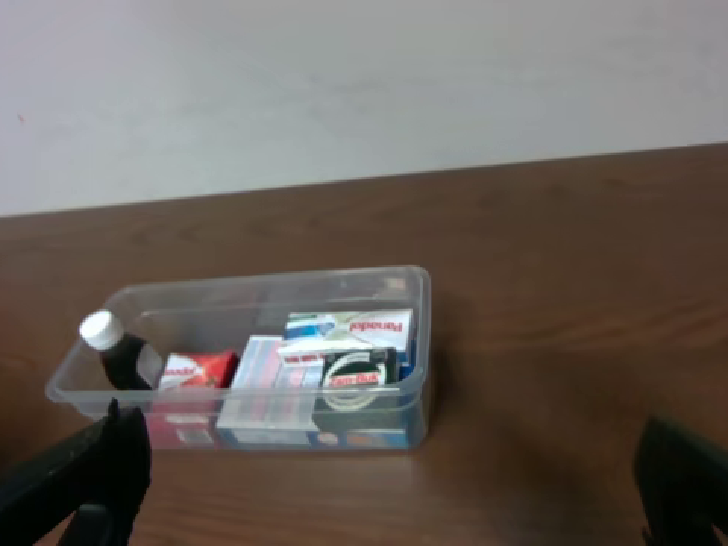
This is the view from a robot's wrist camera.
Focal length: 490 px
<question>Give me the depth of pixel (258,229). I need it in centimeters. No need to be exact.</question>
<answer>~72cm</answer>
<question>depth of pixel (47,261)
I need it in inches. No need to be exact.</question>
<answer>~31in</answer>
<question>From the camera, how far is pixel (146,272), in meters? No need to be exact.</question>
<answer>~0.70m</answer>
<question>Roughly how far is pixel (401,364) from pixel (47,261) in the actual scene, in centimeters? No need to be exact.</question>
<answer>~65cm</answer>
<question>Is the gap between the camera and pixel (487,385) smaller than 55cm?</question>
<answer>yes</answer>
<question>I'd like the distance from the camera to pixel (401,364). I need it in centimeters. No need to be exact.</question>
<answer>~41cm</answer>
